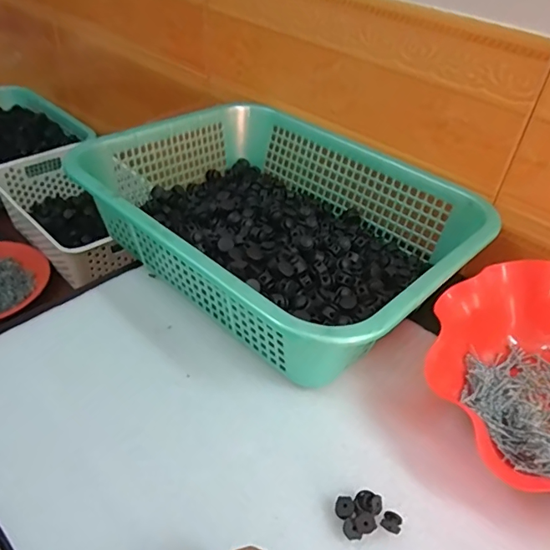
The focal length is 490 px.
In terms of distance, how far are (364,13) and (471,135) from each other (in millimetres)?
172

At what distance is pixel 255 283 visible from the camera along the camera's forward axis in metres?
0.452

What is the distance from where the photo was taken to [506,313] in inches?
18.26

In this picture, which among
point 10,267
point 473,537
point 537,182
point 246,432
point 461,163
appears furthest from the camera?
point 10,267

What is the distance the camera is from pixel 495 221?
1.550 ft

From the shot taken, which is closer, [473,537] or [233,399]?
[473,537]

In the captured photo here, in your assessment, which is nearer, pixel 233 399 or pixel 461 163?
pixel 233 399

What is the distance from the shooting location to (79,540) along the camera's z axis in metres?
0.332

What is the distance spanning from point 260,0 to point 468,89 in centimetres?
29.0

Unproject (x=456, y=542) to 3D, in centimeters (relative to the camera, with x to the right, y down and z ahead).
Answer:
(12.6, 18.5, 34.1)

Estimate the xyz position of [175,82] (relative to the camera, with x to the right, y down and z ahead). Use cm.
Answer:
(-24.9, -48.5, 123.7)

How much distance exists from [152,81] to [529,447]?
3.801 feet

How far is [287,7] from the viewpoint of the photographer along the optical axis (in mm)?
584

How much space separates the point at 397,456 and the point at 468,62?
14.70 inches

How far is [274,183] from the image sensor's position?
0.668m

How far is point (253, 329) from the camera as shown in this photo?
0.413 metres

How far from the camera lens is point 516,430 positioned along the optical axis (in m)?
0.395

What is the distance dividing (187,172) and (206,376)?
309 mm

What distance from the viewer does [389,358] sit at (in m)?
0.464

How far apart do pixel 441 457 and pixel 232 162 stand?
1.513 feet

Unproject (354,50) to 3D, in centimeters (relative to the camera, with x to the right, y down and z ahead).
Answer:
(9.1, -25.5, 55.8)

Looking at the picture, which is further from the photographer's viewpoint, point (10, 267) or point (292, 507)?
point (10, 267)

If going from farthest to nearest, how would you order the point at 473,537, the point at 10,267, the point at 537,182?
1. the point at 10,267
2. the point at 537,182
3. the point at 473,537
